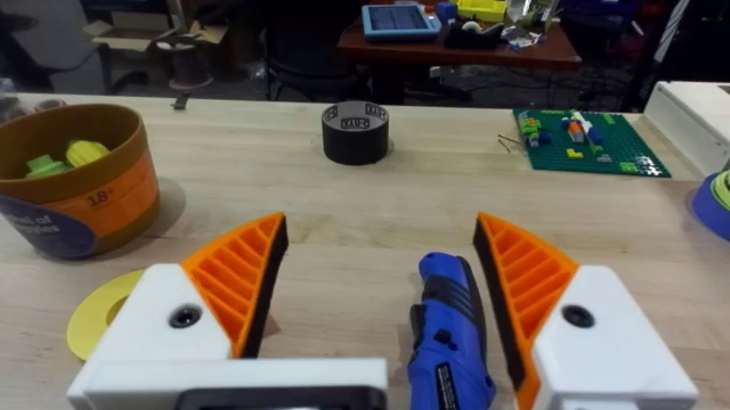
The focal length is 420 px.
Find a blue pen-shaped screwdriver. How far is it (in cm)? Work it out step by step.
Location: (449, 330)
Opposite edges: (412, 330), (485, 330)
Span in the image = 485 - 412 = 73 px
True span ~ 5.1 cm
Depth = focal length * true span / span in the image = 420 * 5.1 / 73 = 29.3 cm
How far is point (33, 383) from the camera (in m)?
0.294
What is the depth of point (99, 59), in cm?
169.1
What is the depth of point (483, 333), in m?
0.298
